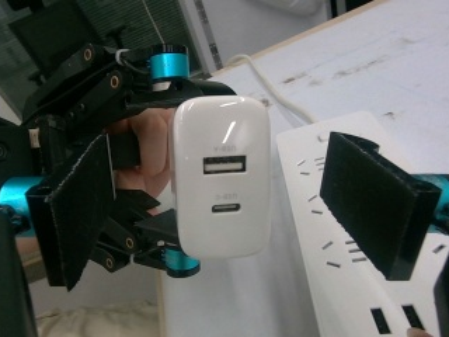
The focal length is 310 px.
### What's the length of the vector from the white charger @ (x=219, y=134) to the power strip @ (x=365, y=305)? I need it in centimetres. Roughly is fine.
Around 13 centimeters

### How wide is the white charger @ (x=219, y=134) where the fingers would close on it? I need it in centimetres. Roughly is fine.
Around 3 centimeters

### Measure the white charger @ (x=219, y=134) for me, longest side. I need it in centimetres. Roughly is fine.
Around 5 centimeters

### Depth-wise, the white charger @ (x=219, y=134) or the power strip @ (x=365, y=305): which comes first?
The white charger

